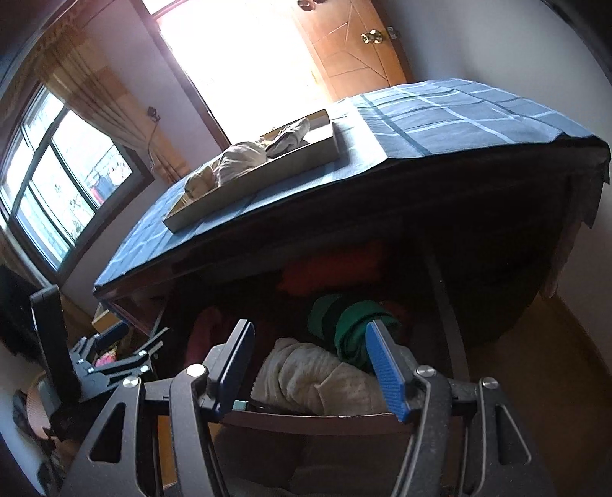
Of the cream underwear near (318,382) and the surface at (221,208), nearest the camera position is the cream underwear near (318,382).
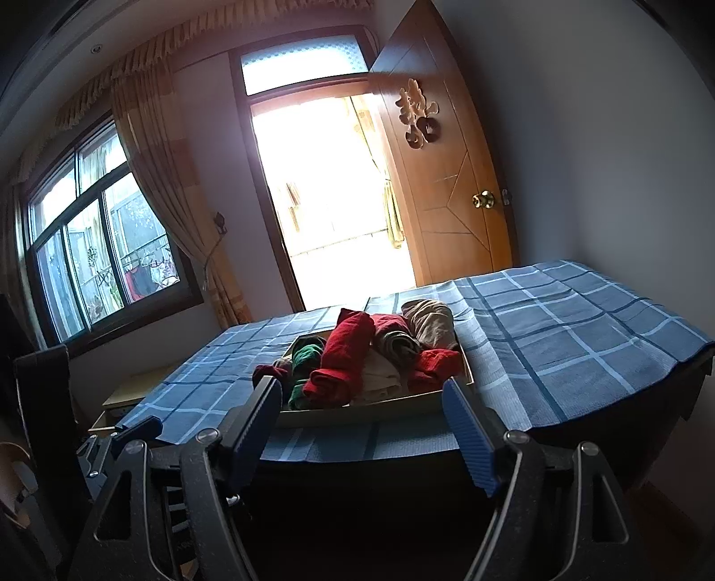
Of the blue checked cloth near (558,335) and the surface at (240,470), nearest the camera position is the surface at (240,470).
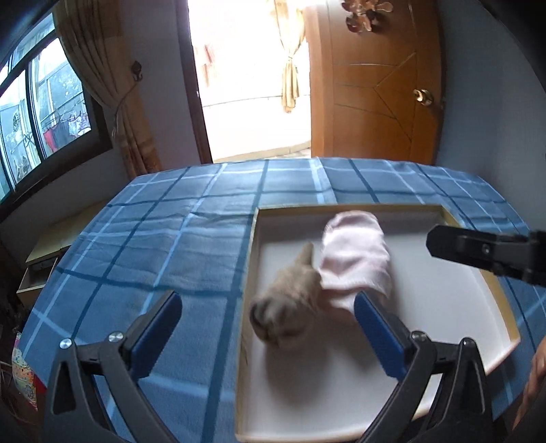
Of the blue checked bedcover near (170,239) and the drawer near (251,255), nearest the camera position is the drawer.
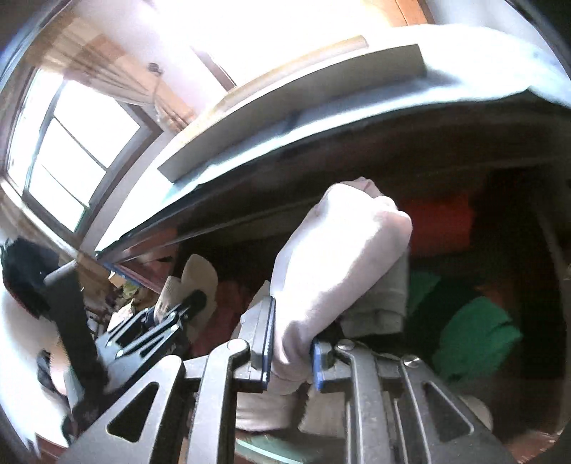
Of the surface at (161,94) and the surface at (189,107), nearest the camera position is the surface at (161,94).
